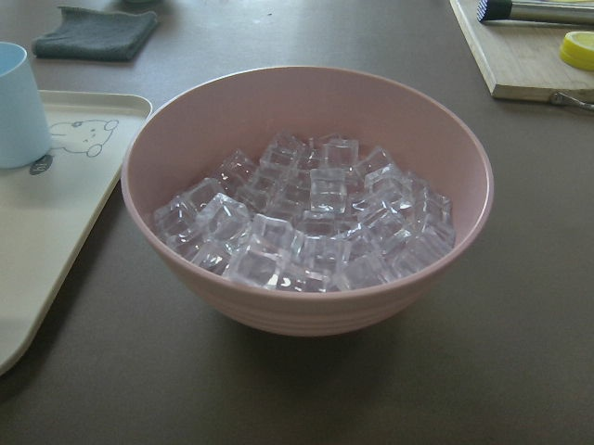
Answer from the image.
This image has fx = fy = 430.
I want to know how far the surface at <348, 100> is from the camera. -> From the lens, the surface at <348, 100> is about 31 cm away.
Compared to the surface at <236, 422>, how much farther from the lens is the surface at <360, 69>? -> Relative to the surface at <236, 422>, the surface at <360, 69> is further back by 28 cm.
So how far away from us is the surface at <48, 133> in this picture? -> From the lens, the surface at <48, 133> is about 39 cm away.
